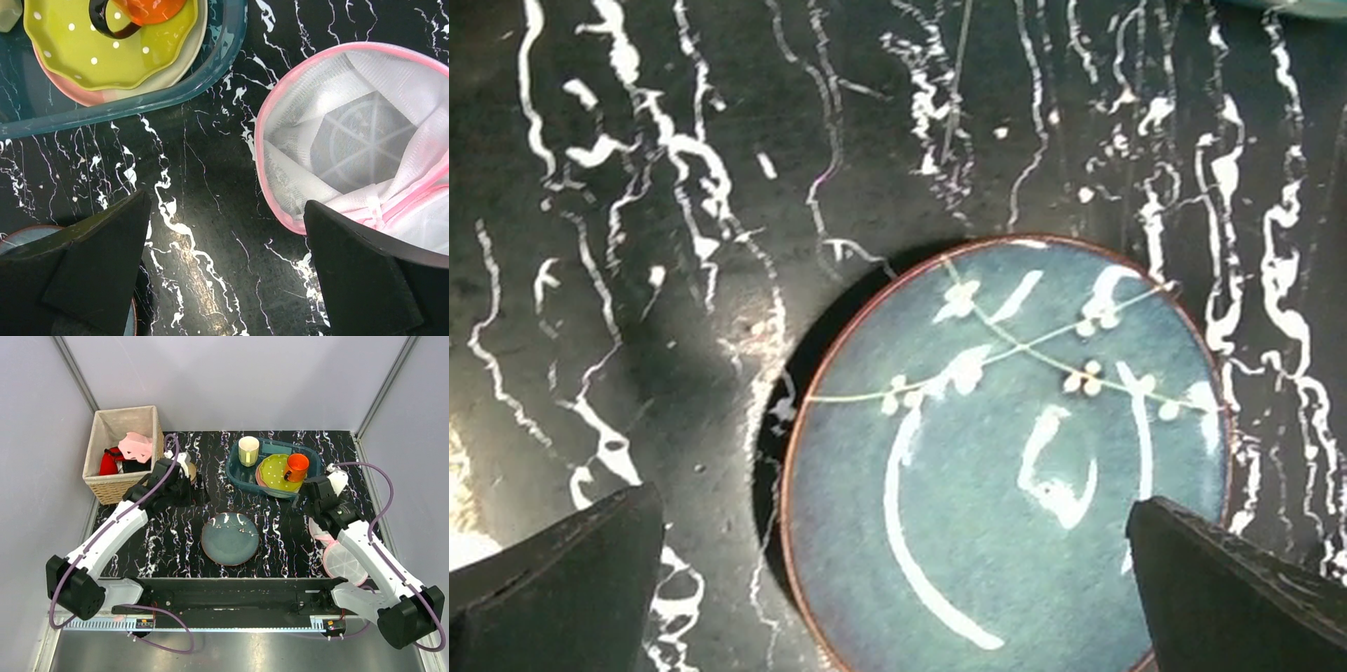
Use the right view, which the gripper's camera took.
1. Figure out the distance from the fingertips to the blue-grey plate @ (1001, 482).
about 8.1 inches
